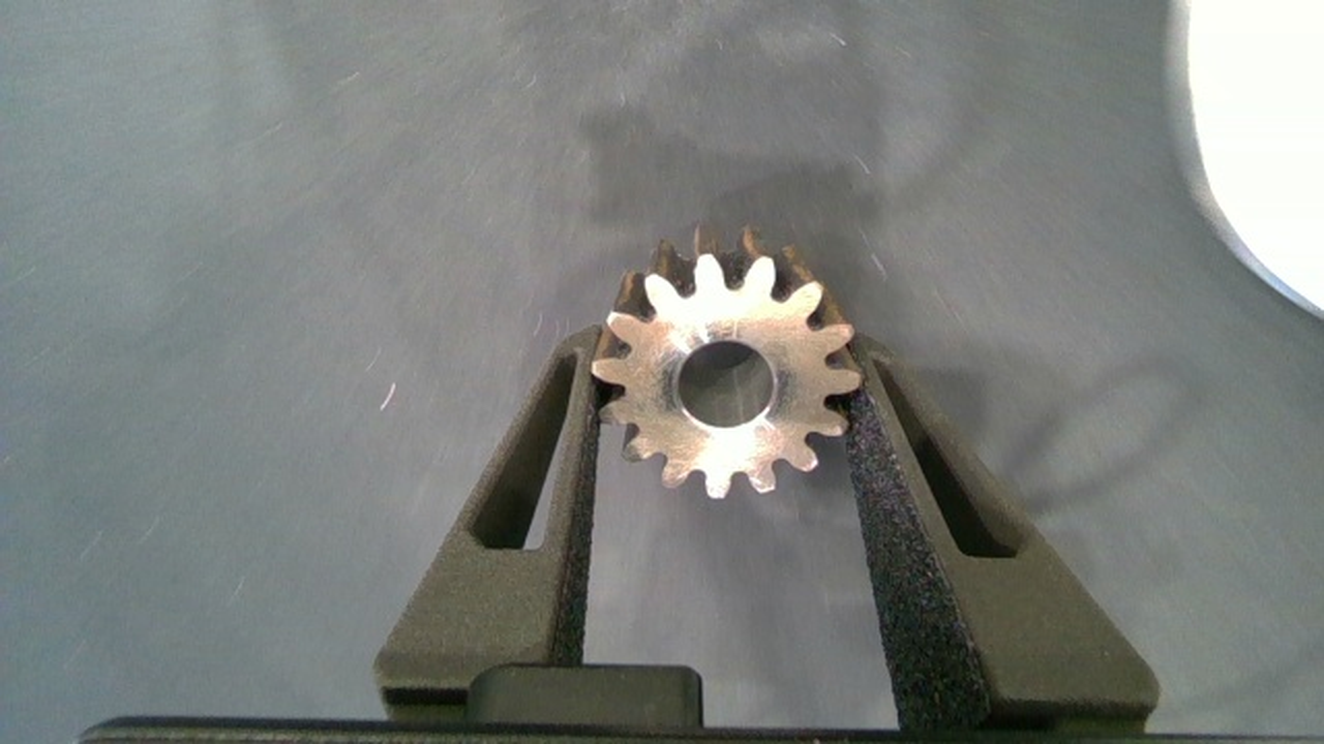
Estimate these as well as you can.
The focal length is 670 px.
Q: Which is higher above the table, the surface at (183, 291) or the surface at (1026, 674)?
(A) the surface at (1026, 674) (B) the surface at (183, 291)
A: A
